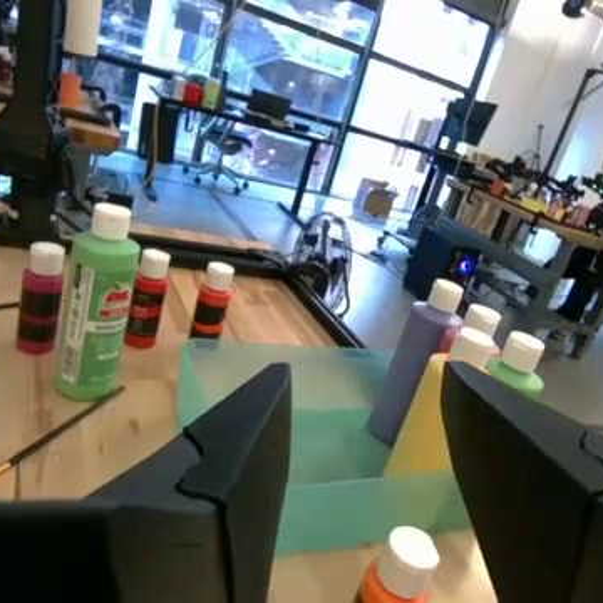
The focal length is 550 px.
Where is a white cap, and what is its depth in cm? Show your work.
Pixel: (409, 558)
Endpoints: (382, 551), (431, 574)
Apparent span = sqrt((431 - 382)^2 + (574 - 551)^2) = 54 px
True span ≈ 2.5 cm
Distance = focal length * true span / apparent span = 550 * 2.5 / 54 = 25.5 cm
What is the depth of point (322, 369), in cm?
53.3
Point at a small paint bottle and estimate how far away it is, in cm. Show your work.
Pixel: (149, 292)
Endpoints: (137, 347), (158, 251)
Apparent span = sqrt((158 - 137)^2 + (347 - 251)^2) = 98 px
True span ≈ 10.3 cm
Distance = focal length * true span / apparent span = 550 * 10.3 / 98 = 57.8 cm
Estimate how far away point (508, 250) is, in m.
3.43
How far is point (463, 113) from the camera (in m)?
3.96
